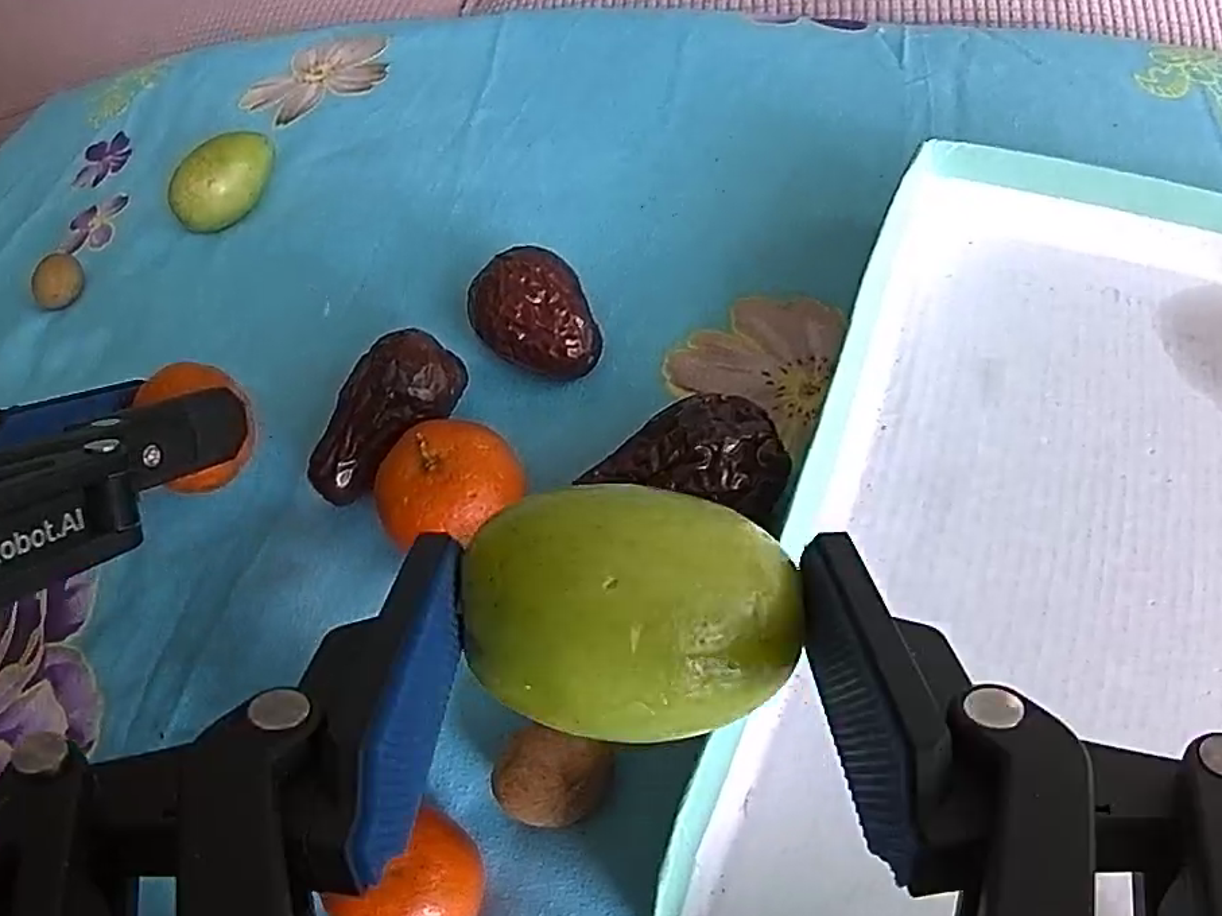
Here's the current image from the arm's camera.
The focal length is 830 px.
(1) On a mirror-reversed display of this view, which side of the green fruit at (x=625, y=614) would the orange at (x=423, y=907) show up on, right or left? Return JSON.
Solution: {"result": "right"}
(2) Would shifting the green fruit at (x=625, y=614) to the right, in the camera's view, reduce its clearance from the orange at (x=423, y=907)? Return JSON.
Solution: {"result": "no"}
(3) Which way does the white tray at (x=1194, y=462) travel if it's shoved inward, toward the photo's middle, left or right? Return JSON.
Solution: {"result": "left"}
